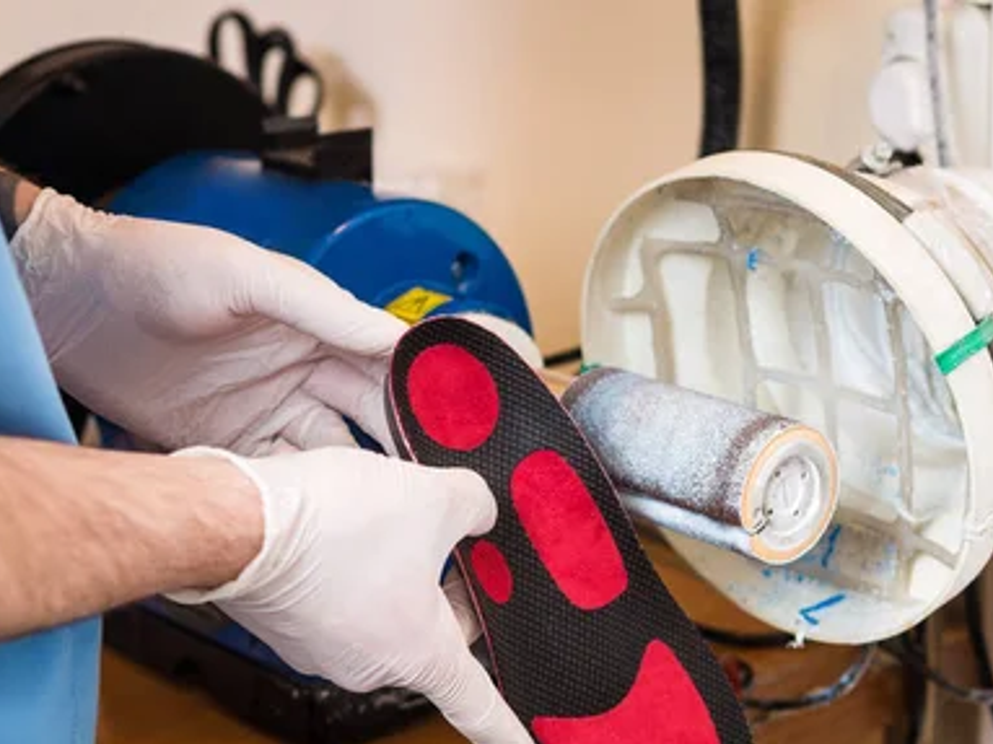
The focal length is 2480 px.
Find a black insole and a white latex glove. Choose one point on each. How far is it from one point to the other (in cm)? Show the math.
Black insole: at (587, 626), depth ≈ 104.3 cm
White latex glove: at (200, 335), depth ≈ 109.9 cm
Difference in the image plane ≈ 21.1 cm
Depth difference = 109.9 − 104.3 = 5.6 cm
Total distance = √(difference in the image plane² + depth difference²) = √(21.1² + 5.6²) = 21.8 cm
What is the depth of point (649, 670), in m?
1.049
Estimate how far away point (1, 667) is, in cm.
93.5
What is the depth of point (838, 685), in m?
1.268
